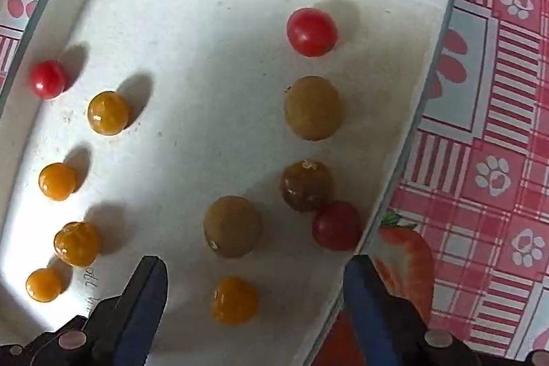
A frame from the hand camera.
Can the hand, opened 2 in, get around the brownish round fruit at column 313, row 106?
yes
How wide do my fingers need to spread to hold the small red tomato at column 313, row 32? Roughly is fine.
1 in
